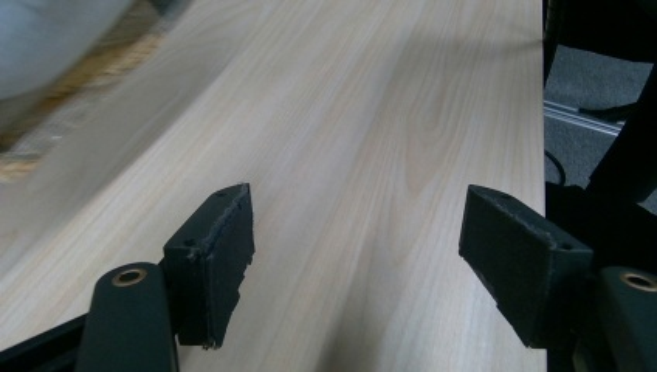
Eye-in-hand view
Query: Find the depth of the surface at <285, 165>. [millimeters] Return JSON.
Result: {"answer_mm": 185}
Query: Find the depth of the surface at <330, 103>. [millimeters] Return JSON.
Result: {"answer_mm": 218}
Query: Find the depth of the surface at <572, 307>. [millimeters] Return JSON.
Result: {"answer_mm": 68}
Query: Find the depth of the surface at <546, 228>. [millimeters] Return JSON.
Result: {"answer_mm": 73}
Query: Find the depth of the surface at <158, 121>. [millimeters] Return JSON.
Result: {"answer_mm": 200}
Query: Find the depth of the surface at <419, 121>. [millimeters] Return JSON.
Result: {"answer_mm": 212}
